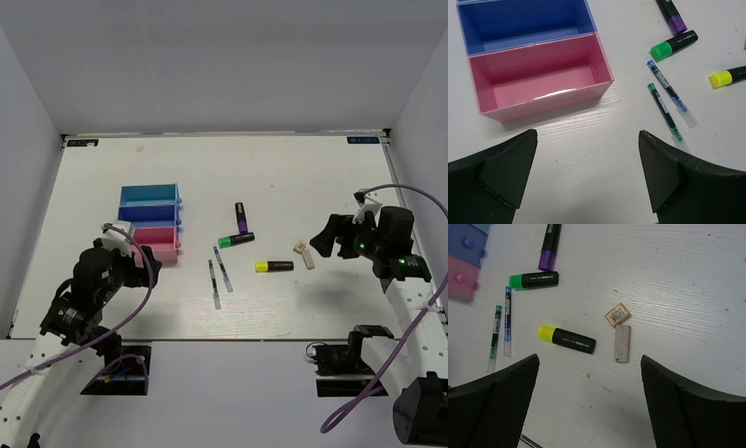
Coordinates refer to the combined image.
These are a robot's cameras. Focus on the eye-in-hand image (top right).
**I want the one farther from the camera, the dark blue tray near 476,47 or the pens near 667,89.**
pens

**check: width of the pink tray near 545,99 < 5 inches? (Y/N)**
Y

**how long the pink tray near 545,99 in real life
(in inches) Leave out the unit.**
6.5

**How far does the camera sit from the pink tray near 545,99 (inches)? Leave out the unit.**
9.2

